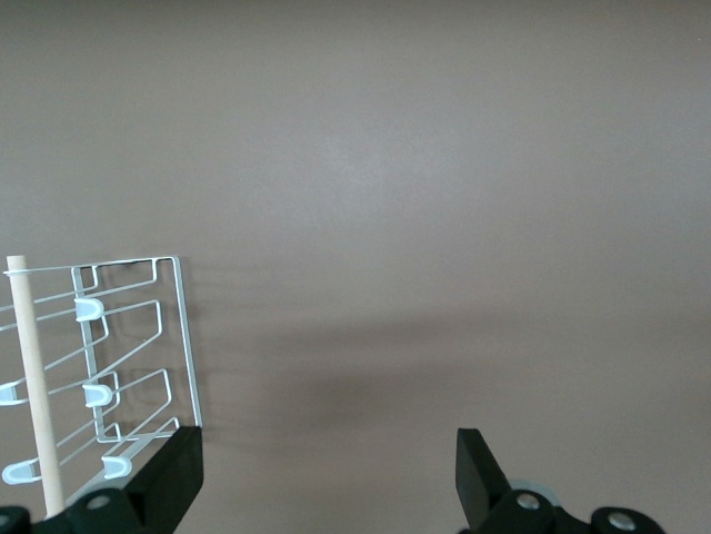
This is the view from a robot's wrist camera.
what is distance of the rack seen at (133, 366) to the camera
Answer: approx. 545 mm
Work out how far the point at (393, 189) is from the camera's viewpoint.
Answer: approx. 516 mm
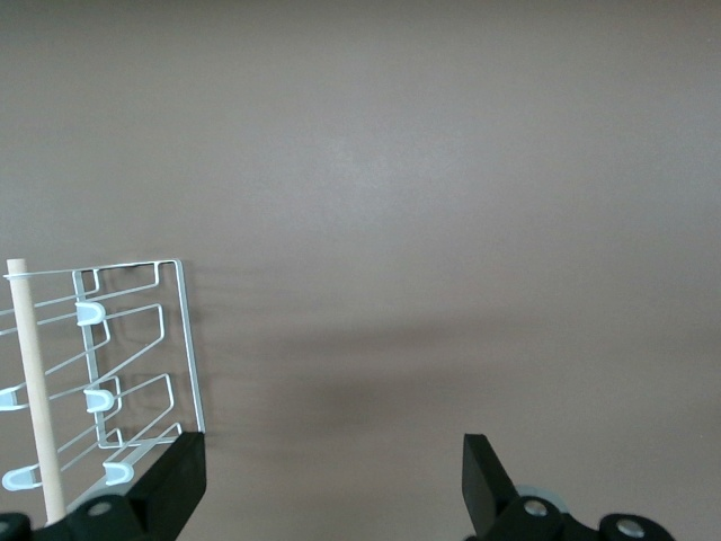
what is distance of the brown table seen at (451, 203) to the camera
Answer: approx. 516 mm
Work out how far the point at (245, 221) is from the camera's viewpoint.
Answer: approx. 524 mm
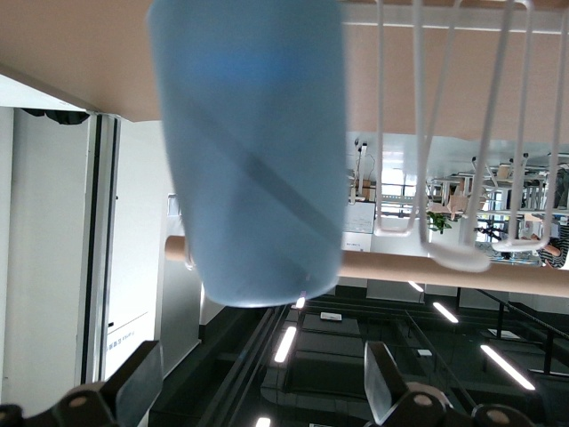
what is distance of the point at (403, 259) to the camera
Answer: approx. 173 mm
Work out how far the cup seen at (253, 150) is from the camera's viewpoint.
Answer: approx. 112 mm
